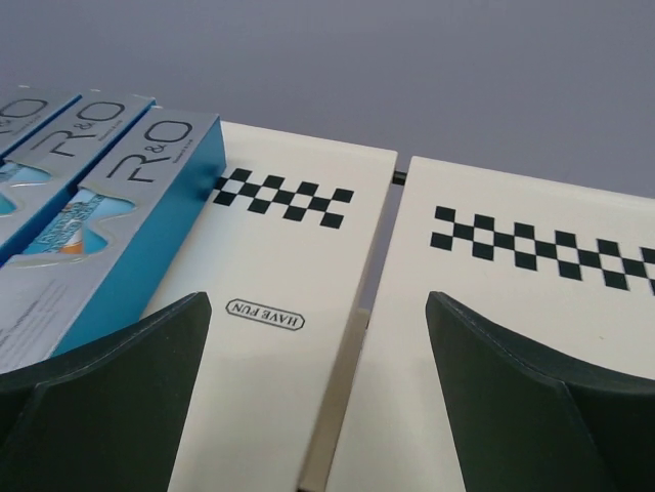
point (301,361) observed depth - 183 mm
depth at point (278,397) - 171 mm
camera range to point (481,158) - 435 mm
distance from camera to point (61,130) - 231 mm
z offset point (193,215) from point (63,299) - 85 mm
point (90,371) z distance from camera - 80 mm
